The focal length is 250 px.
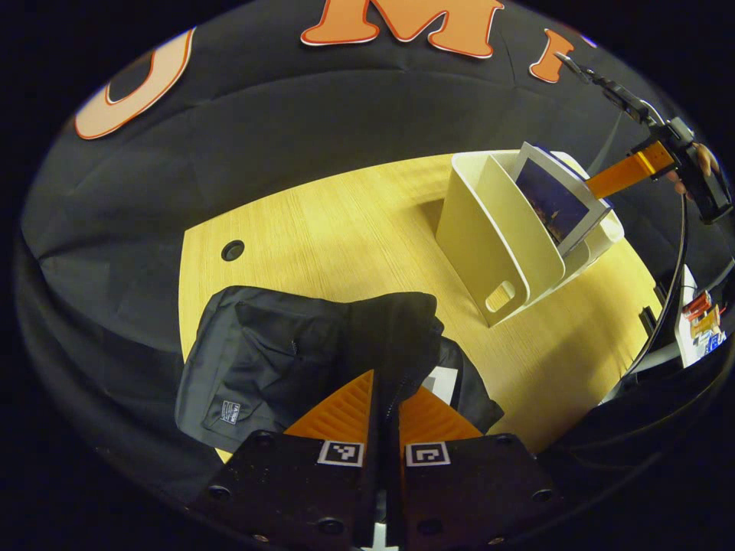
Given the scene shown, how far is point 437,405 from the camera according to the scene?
0.312 ft

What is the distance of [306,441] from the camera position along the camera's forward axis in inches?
2.49

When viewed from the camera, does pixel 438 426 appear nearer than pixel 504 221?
Yes

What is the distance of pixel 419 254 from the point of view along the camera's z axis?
0.437 metres

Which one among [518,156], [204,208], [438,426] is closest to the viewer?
[438,426]

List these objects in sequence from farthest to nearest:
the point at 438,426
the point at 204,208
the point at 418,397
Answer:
the point at 204,208 > the point at 418,397 > the point at 438,426

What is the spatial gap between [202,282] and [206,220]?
0.633 feet

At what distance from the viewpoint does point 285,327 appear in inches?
12.45

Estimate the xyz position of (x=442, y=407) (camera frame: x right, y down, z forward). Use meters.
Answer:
(0.034, 0.069, 0.093)

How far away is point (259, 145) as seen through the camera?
0.378 meters

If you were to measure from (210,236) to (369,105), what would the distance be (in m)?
0.476

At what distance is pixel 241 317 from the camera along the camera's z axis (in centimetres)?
31.6

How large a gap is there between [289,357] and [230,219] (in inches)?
16.45

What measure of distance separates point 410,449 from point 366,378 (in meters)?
0.063

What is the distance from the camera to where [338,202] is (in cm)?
51.8

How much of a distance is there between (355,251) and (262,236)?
0.205m

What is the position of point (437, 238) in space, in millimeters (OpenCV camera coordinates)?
(131, -80, 441)

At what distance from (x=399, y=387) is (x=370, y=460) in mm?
54

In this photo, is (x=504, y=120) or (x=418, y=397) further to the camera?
(x=504, y=120)

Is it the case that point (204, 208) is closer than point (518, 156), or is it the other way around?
point (518, 156)

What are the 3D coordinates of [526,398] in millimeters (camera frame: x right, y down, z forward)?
(255, 226, 287)

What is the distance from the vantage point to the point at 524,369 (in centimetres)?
31.4

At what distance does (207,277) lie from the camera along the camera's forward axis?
43.2cm
